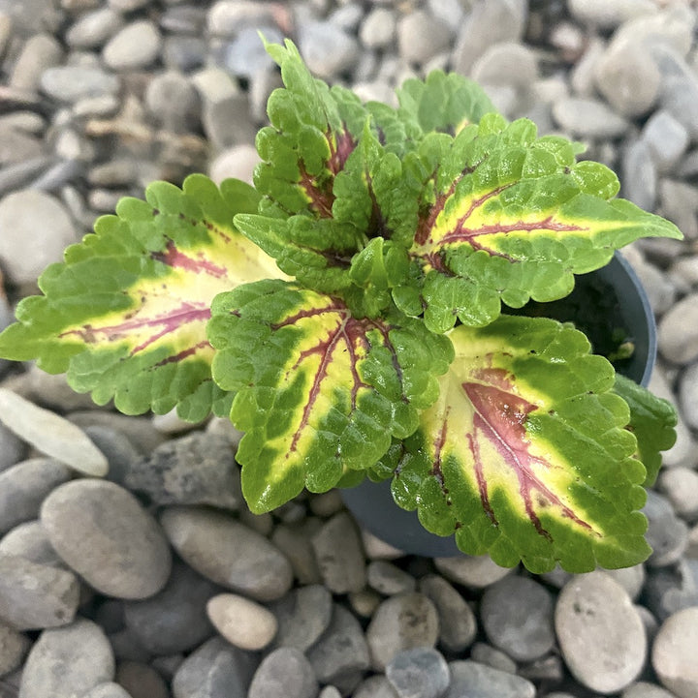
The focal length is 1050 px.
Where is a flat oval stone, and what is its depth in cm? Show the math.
Location: (107, 538)
Edges: (53, 491), (163, 586)
Size in the image = sqrt((163 - 53)^2 + (586 - 491)^2) = 145 px
Physical size ≈ 4.6 cm
Depth = focal length * physical size / size in the image = 1050 * 4.6 / 145 = 33.3 cm
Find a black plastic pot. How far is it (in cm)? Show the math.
Location: (640, 366)
Edges: (378, 537), (640, 288)
Size in the image = sqrt((640 - 378)^2 + (537 - 288)^2) = 361 px
Physical size ≈ 11.0 cm
Depth = focal length * physical size / size in the image = 1050 * 11.0 / 361 = 32.0 cm
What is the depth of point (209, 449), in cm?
35.3
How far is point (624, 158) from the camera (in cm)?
42.6
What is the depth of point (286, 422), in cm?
25.5
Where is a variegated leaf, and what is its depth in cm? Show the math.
Location: (515, 225)
Edges: (395, 294), (616, 178)
Size in the image = sqrt((616 - 395)^2 + (294 - 178)^2) = 250 px
Physical size ≈ 6.0 cm
Depth = focal length * physical size / size in the image = 1050 * 6.0 / 250 = 25.2 cm
